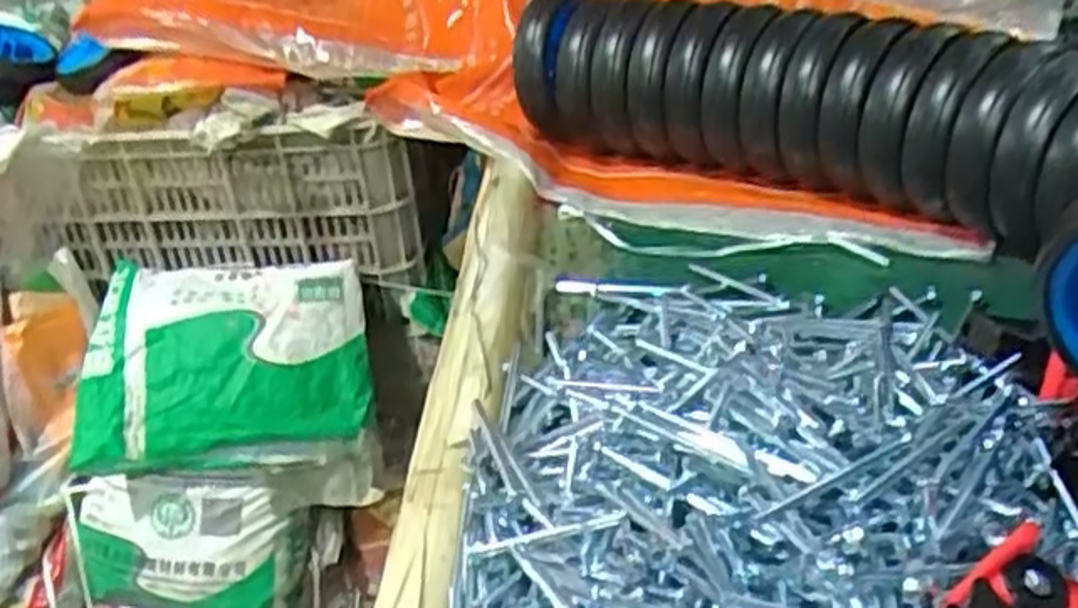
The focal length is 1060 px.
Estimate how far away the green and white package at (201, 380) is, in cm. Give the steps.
Edges: (77, 380), (372, 378)
Physical size ≈ 37.6 cm
Size in pixels = √((372 − 77)² + (380 − 378)²) = 295 px
Depth = focal length × physical size ÷ size in pixels = 1060 × 37.6 ÷ 295 = 135.1 cm
